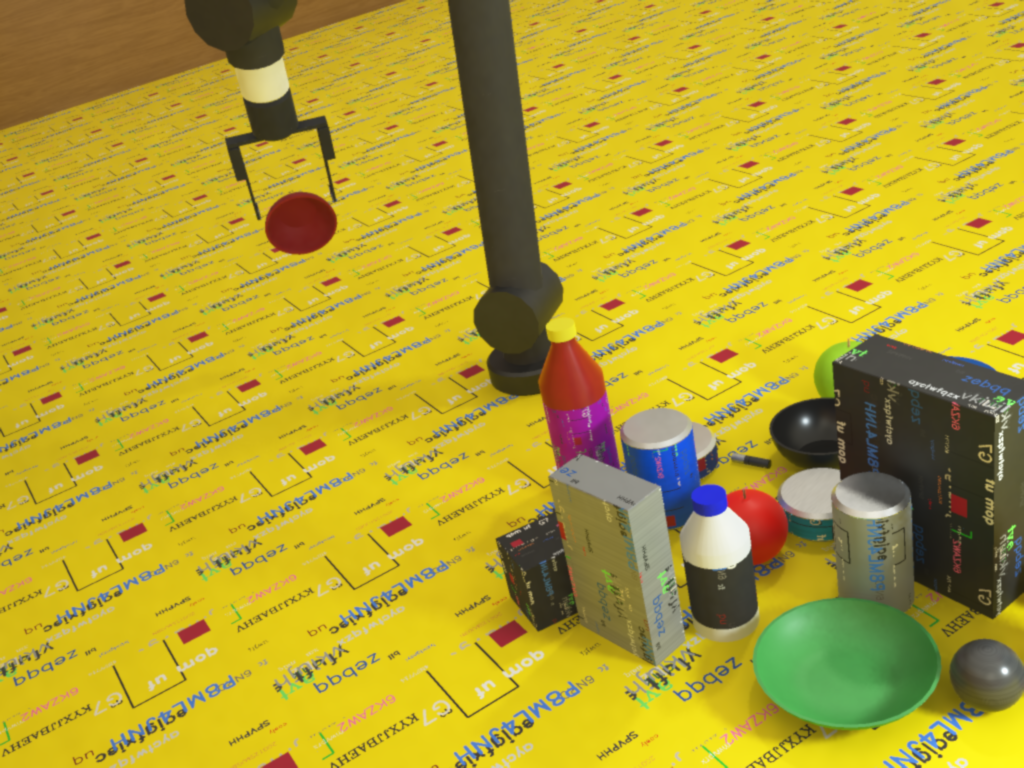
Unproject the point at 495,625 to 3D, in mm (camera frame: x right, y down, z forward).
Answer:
(-16, 236, 1122)

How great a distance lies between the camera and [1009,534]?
970 millimetres

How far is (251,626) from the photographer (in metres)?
1.20

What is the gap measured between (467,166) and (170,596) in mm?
1328

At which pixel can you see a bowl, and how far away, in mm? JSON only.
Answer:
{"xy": [300, 223], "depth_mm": 1578}

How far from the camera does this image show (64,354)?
1928 mm

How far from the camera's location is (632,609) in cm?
101.3

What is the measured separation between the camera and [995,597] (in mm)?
989

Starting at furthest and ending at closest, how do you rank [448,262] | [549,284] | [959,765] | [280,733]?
[448,262], [549,284], [280,733], [959,765]

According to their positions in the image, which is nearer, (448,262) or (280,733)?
(280,733)

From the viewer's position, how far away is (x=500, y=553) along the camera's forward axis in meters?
1.12

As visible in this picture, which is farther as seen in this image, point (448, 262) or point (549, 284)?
point (448, 262)

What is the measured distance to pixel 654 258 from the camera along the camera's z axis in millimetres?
1793

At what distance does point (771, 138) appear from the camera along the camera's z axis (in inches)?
84.92

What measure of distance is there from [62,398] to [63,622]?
599 mm

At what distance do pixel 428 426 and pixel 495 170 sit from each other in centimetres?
34.2

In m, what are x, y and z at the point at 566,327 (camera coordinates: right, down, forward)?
(0.056, -0.058, 1.181)

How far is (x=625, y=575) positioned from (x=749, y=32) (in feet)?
7.14
